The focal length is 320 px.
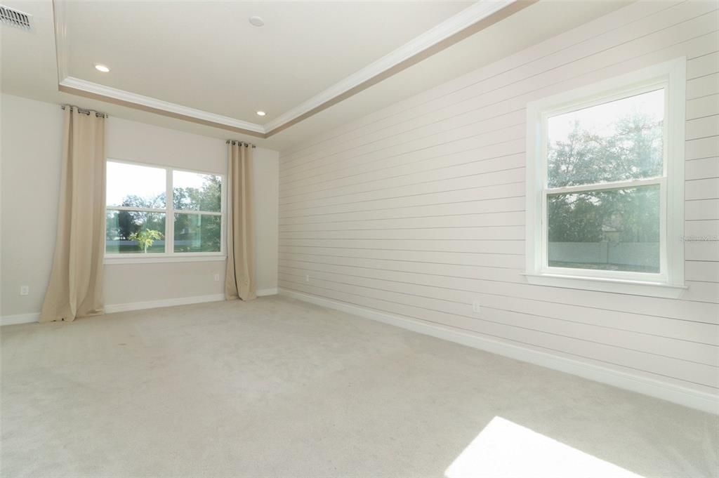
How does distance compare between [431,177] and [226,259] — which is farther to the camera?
[226,259]

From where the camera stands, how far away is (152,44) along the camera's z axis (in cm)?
317

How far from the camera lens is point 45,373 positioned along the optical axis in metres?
2.56

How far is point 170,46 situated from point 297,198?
3.09 metres

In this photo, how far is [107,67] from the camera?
3600mm

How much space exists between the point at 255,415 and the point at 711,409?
2.82 m

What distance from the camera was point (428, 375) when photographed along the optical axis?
101 inches

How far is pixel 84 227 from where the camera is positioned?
14.5ft

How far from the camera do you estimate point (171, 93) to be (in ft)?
13.8

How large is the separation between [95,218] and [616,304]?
236 inches

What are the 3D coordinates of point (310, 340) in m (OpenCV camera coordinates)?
(-0.52, 1.08, 3.45)

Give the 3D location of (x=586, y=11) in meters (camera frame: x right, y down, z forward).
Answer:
(1.69, -1.69, 2.41)

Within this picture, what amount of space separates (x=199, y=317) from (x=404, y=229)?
3003mm

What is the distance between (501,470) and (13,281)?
5.61m

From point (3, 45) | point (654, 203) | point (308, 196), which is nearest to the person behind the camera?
point (654, 203)

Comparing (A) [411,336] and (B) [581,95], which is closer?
(B) [581,95]

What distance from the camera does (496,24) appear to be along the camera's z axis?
256 cm

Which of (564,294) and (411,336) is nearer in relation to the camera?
(564,294)

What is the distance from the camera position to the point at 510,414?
198 centimetres

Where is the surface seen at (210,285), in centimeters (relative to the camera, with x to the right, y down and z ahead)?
(-257, 80, 563)

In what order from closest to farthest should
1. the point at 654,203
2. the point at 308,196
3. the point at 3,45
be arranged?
the point at 654,203 → the point at 3,45 → the point at 308,196

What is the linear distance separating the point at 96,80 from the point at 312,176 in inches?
119

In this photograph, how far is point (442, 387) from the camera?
2352 mm
